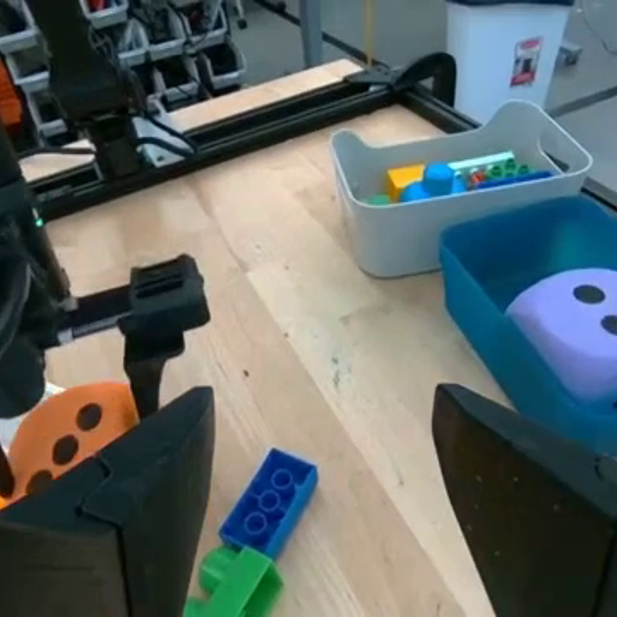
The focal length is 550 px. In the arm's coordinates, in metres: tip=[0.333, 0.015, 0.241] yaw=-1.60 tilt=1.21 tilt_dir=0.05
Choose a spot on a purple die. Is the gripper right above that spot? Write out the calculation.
Purple die: pixel (605, 331)
Where the gripper would land: below the image
Offset right in the image ~ 0.152 m
Offset up in the image ~ 0.154 m
Image right, in the arm's axes = (cos(yaw), sin(yaw)) = (cos(-1.60), sin(-1.60)) = (-0.029, -1.000)
Image up, in the arm's axes = (-sin(yaw), cos(yaw)) = (1.000, -0.029)
Move = offset right * image right + offset up * image up = 0.152 * (-0.029, -1.000) + 0.154 * (1.000, -0.029) = (0.150, -0.156) m
Target = tip + move = (0.333, 0.015) + (0.150, -0.156) = (0.483, -0.141) m
Length of the move = sqrt(0.150**2 + (-0.156)**2) = 0.216 m
Lined up (within 0.02 m)? 0.216 >= 0.02, so no
